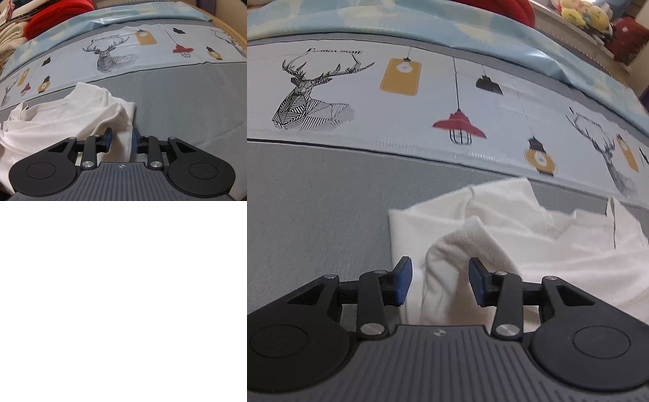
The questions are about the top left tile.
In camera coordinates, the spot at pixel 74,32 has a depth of 519 millimeters.
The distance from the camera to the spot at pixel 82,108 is 205 millimeters.
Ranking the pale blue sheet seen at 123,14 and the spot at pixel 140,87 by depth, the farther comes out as the pale blue sheet seen at 123,14.
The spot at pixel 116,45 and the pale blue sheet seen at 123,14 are 398 millimeters apart.
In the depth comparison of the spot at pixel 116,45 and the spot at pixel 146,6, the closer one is the spot at pixel 116,45.
